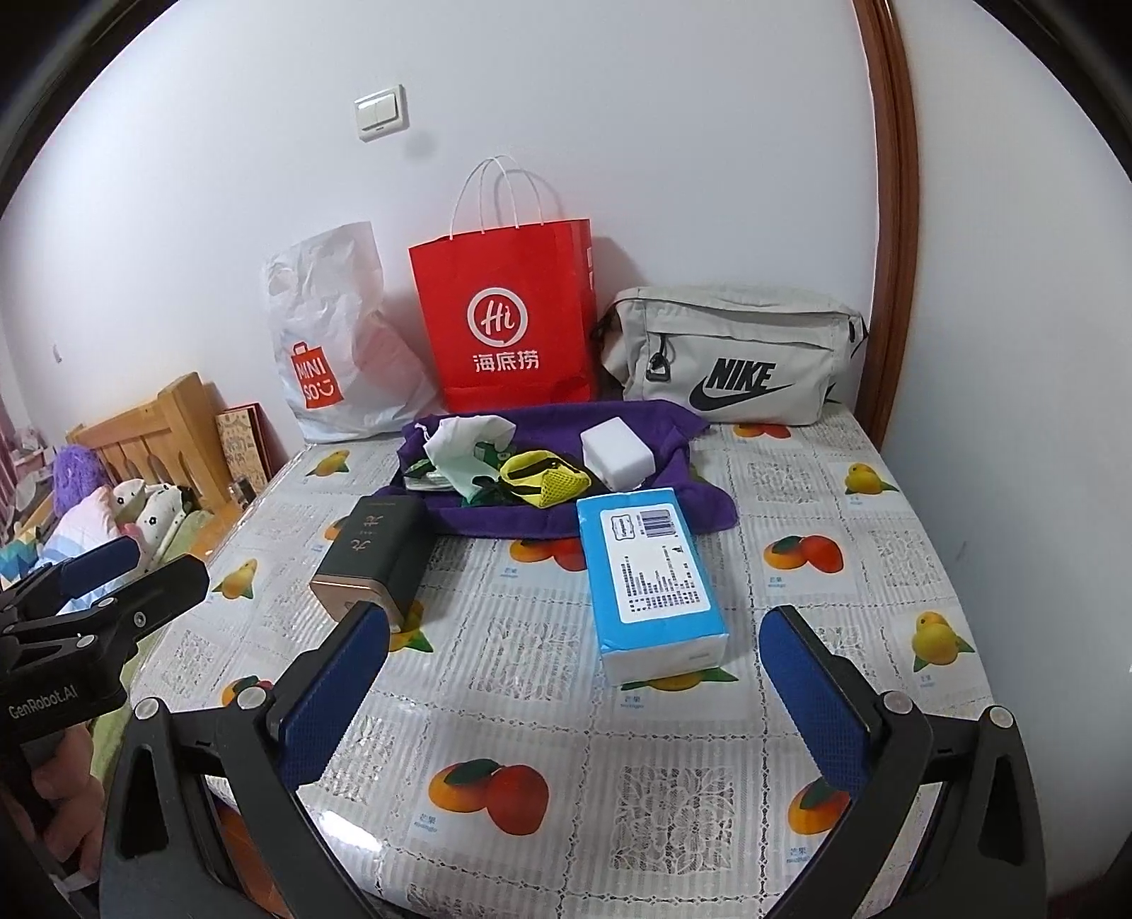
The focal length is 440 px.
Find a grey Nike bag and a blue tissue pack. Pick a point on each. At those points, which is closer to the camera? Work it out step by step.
Grey Nike bag: at (725, 352), depth ≈ 52.5 cm
Blue tissue pack: at (658, 617), depth ≈ 28.3 cm
Depths: 28.3 < 52.5
Answer: blue tissue pack
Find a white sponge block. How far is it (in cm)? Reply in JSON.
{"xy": [615, 454], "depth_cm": 44.5}
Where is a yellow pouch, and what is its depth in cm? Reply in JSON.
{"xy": [556, 473], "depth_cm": 42.1}
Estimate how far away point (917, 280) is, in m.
0.476
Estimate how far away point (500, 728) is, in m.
0.279
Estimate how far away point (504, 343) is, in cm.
57.4
